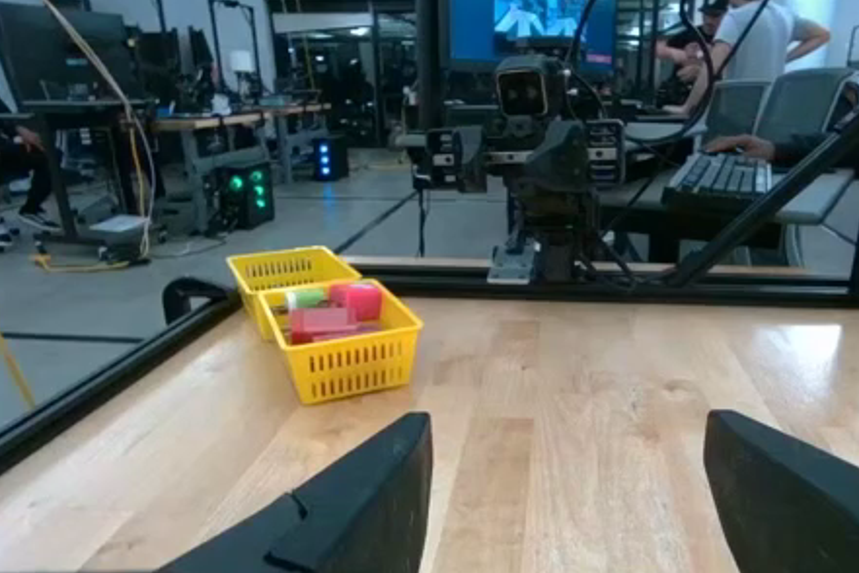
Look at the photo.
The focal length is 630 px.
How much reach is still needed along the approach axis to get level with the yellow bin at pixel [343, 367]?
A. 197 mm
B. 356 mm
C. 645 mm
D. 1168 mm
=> B
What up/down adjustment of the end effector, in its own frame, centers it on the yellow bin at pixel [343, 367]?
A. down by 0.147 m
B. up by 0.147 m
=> A
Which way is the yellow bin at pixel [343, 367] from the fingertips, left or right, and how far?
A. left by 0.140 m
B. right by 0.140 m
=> A
